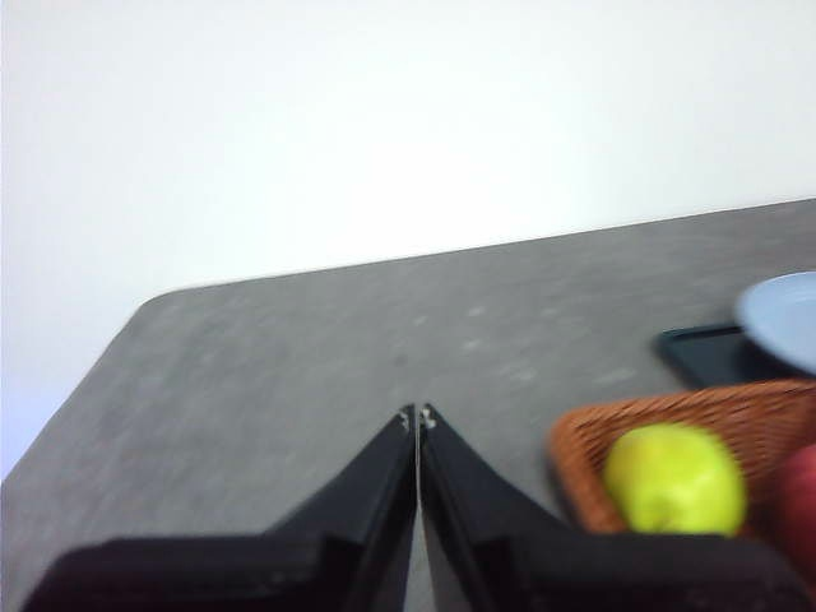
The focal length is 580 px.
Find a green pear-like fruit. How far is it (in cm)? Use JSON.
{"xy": [673, 480], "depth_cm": 30.0}
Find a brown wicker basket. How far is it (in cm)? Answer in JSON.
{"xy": [689, 416], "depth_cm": 38.0}
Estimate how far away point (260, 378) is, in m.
0.584
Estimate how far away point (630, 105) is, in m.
0.751
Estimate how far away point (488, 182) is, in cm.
78.0
